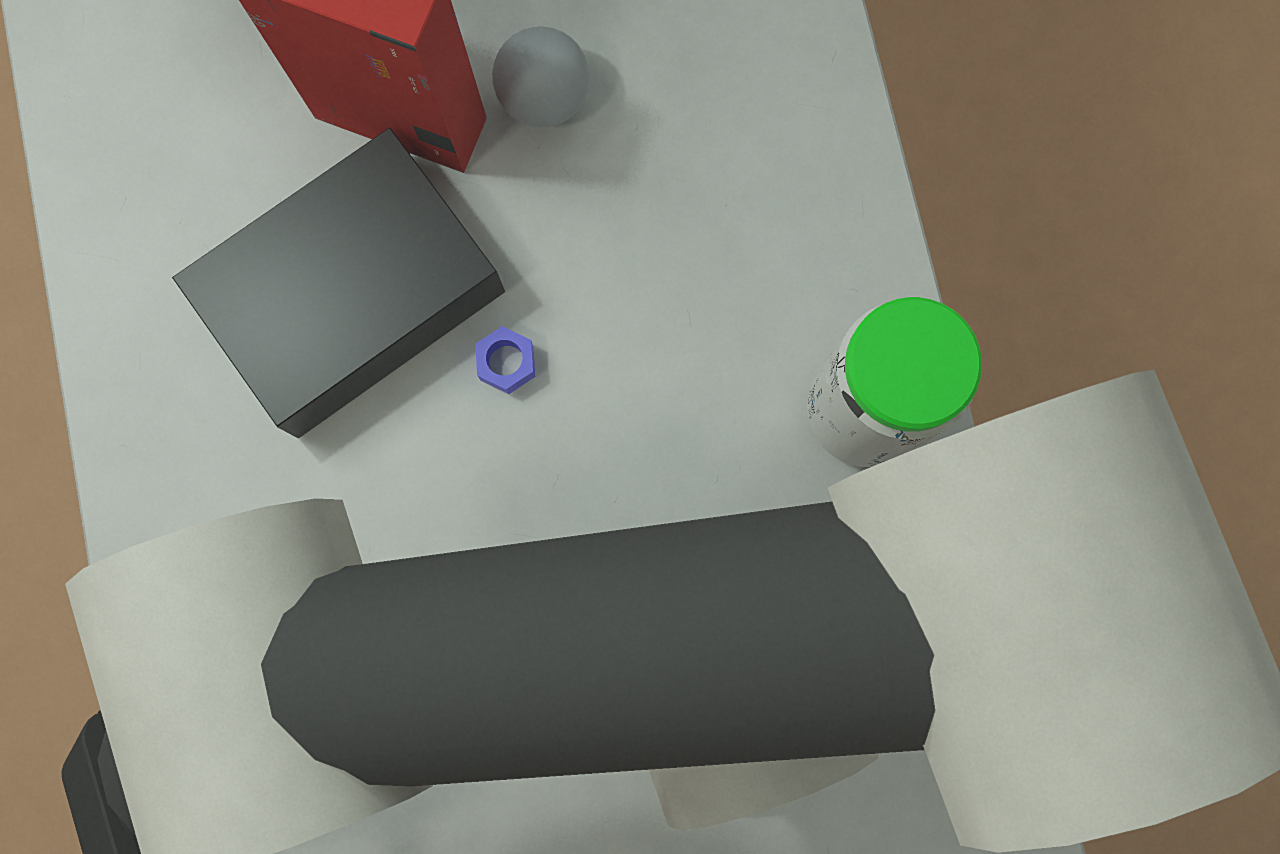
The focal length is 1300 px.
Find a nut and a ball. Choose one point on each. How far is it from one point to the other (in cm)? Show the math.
Nut: pixel (498, 342), depth ≈ 75.3 cm
Ball: pixel (541, 76), depth ≈ 73.3 cm
Difference across the image ≈ 15.1 cm
Depth difference = 75.3 − 73.3 = 2.0 cm
Total distance = √(difference across the image² + depth difference²) = √(15.1² + 2.0²) = 15.2 cm
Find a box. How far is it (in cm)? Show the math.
Position in the image: (340, 284)
Opposite edges: (231, 360), (449, 207)
Span in pixels = √((449 − 231)² + (360 − 207)²) = 266 px
Actual span ≈ 14.7 cm
Depth = focal length × actual span / span in pixels = 1300 × 14.7 / 266 = 71.8 cm
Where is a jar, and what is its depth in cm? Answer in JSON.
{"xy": [894, 381], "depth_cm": 61.9}
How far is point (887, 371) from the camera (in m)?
0.620
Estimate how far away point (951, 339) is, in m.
0.622
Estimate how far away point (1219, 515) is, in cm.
152.3
